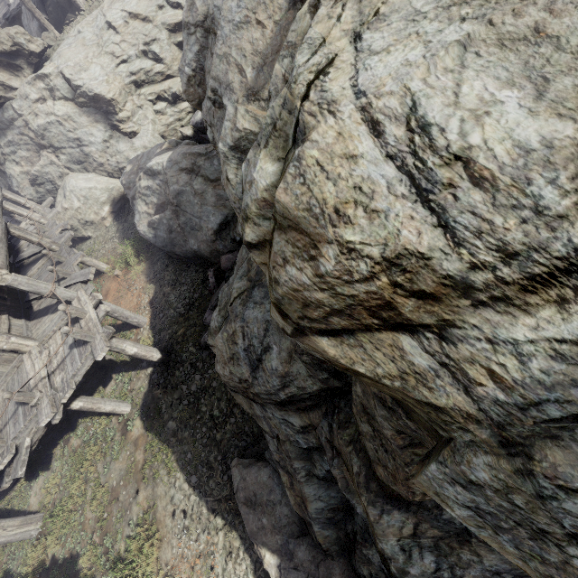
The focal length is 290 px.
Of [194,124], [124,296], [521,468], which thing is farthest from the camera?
[194,124]

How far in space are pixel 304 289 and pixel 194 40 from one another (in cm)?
601

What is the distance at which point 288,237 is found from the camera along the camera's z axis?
1.39m

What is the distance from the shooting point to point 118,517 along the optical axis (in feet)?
27.8

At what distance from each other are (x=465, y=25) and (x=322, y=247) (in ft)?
2.91

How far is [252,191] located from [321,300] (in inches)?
29.2

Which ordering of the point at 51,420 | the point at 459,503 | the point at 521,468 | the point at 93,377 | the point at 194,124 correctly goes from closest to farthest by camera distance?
the point at 521,468 → the point at 459,503 → the point at 51,420 → the point at 93,377 → the point at 194,124

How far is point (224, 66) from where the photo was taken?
348 cm

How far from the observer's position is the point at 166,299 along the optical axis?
11.3m

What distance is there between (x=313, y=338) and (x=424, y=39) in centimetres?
134

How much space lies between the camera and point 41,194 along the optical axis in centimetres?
1683

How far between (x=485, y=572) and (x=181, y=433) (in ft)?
26.2

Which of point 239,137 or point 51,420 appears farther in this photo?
point 51,420

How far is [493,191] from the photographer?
908 mm

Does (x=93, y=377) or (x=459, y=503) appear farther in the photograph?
(x=93, y=377)

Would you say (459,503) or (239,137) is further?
(239,137)

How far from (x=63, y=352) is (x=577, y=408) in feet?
36.6

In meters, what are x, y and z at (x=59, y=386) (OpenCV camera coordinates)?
(-6.48, 2.74, 8.15)

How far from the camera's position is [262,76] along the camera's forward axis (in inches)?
119

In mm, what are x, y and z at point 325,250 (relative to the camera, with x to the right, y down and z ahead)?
(154, -162, 1217)

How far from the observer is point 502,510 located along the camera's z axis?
4.38 ft

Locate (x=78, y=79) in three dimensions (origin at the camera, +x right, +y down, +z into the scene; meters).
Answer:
(-9.58, -9.54, 13.13)

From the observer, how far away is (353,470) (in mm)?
3621
